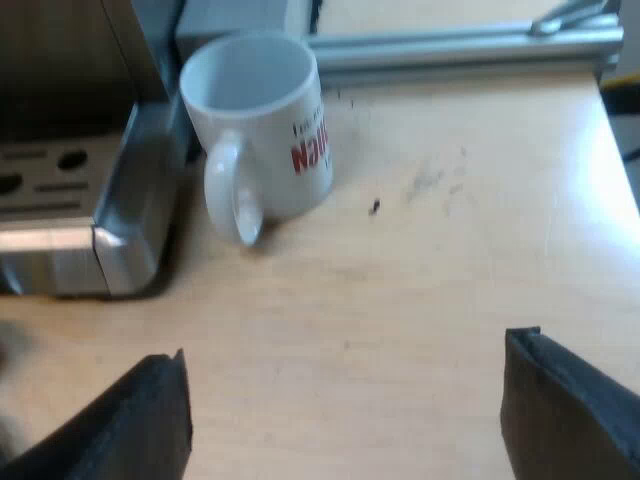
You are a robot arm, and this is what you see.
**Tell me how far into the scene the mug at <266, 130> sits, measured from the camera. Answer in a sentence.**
The camera is separated from the mug at <266, 130> by 343 mm.

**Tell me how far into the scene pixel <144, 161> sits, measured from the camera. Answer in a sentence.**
The camera is separated from pixel <144, 161> by 382 mm.

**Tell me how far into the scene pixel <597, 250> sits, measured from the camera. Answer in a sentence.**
The camera is separated from pixel <597, 250> by 365 mm.

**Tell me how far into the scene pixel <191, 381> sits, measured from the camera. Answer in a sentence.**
The camera is separated from pixel <191, 381> by 339 mm.

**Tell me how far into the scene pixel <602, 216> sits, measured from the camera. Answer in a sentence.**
The camera is separated from pixel <602, 216> by 380 mm.

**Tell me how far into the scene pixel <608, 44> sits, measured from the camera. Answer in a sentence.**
The camera is separated from pixel <608, 44> by 448 mm.

